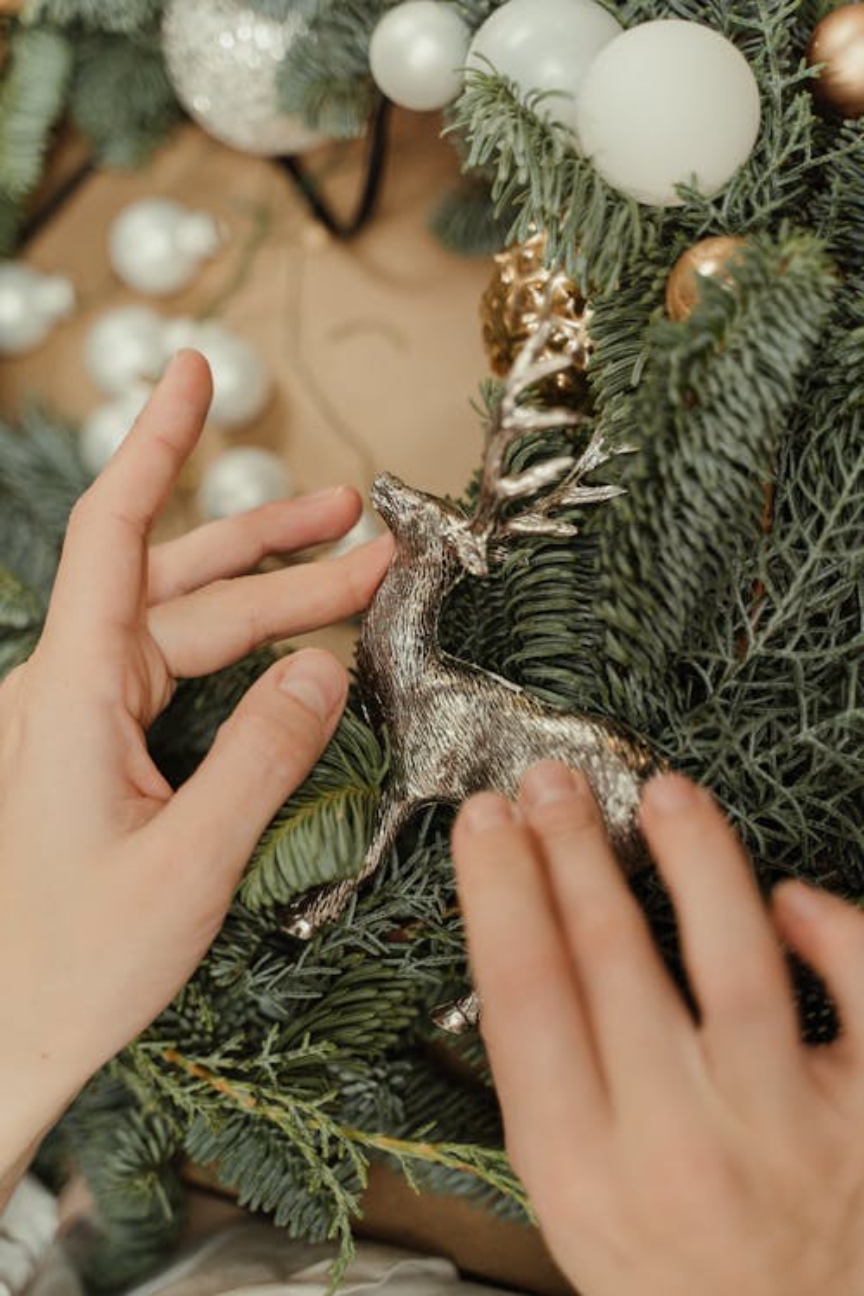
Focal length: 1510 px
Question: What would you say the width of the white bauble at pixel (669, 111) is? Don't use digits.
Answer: Forty-five millimetres.

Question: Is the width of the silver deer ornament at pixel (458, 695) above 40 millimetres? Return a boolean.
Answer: True

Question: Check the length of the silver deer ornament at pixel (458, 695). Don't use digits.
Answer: One hundred eighty-six millimetres.

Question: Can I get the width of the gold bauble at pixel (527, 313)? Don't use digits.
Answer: Thirty-two millimetres.

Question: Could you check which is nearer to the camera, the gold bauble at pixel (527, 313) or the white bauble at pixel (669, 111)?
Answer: The white bauble.

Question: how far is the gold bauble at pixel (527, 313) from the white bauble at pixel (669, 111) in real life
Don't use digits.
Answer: Ninety-four millimetres.

